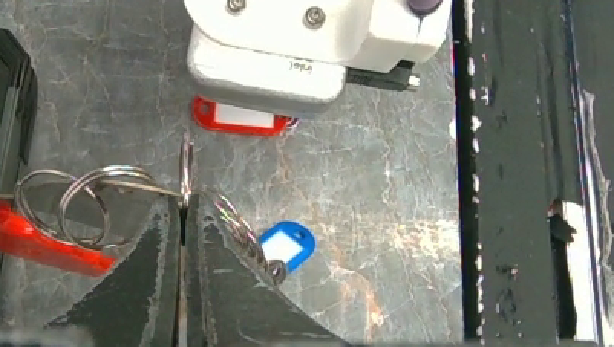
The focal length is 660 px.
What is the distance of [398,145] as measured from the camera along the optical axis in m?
0.357

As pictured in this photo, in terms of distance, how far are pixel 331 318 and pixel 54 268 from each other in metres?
0.132

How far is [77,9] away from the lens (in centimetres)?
33.2

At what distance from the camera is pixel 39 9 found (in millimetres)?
326

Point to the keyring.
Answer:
(182, 176)

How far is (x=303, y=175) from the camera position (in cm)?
33.9

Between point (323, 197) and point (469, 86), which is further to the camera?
point (469, 86)

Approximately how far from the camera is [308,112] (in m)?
0.180

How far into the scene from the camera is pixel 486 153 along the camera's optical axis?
36.9cm

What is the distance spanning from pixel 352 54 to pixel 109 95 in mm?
193

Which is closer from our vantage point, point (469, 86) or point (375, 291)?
point (375, 291)

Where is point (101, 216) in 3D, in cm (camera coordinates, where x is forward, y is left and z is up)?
(30.9, 9.9, -2.1)

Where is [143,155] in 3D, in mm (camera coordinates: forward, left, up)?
(320, 81, 9)

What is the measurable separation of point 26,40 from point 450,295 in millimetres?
248

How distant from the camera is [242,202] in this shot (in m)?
0.327

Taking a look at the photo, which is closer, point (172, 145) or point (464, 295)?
point (172, 145)

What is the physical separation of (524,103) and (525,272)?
92 millimetres

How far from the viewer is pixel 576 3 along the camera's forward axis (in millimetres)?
409
